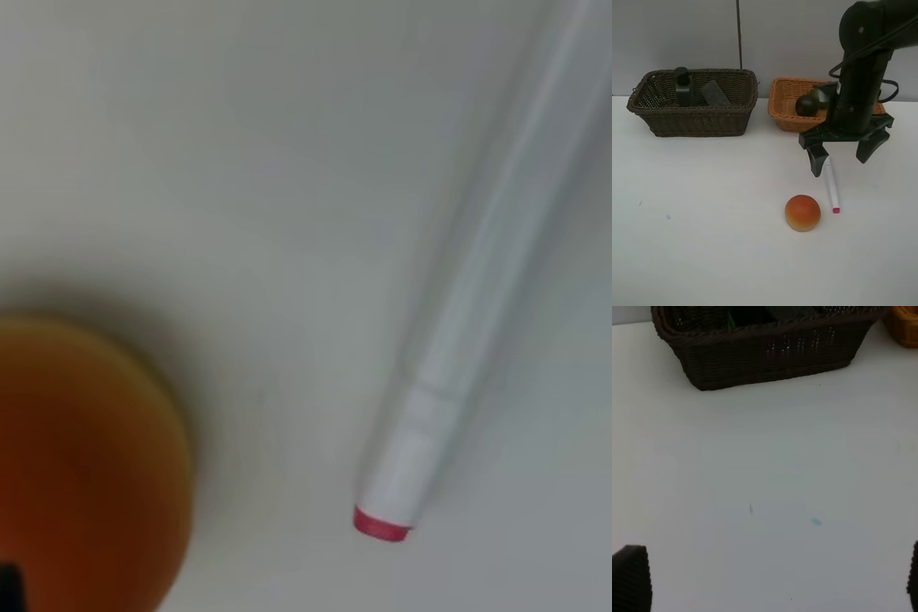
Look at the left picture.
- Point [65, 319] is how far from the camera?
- 221 mm.
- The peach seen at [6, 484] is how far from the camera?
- 177 mm.
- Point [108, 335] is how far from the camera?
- 222 mm.
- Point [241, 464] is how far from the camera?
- 235 mm.
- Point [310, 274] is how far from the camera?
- 217 mm.
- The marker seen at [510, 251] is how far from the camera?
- 204 mm.
